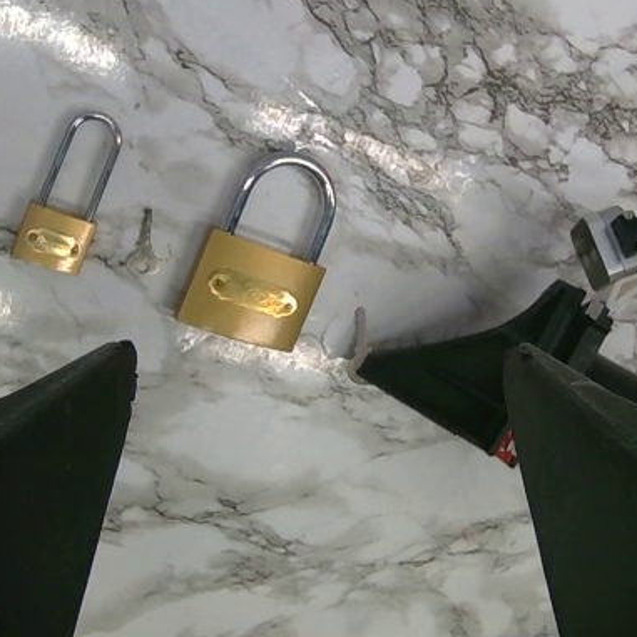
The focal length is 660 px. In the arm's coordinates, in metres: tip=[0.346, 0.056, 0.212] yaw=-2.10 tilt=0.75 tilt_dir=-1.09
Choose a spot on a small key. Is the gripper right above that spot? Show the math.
Small key: at (146, 263)
Where the gripper would land: (155, 217)
Gap right in the image ~ -0.005 m
Gap up in the image ~ -0.023 m
Image right, in the arm's axes = (cos(yaw), sin(yaw)) = (cos(-2.10), sin(-2.10)) = (-0.505, -0.863)
Image up, in the arm's axes = (-sin(yaw), cos(yaw)) = (0.863, -0.505)
Move = gap right * image right + gap up * image up = -0.005 * (-0.505, -0.863) + (-0.023) * (0.863, -0.505) = (-0.017, 0.016) m
New position = tip + move = (0.346, 0.056) + (-0.017, 0.016) = (0.329, 0.072) m
Distance to move = sqrt((-0.017)**2 + 0.016**2) = 0.023 m
Lined up (within 0.02 m)? 0.023 >= 0.02, so no
